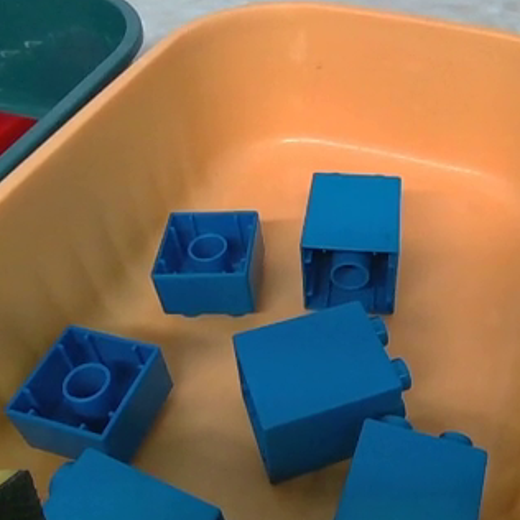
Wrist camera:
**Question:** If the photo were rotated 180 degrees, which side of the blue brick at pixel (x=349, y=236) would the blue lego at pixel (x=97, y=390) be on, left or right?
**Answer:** right

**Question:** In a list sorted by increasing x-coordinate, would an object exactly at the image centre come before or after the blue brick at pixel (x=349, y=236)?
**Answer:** before

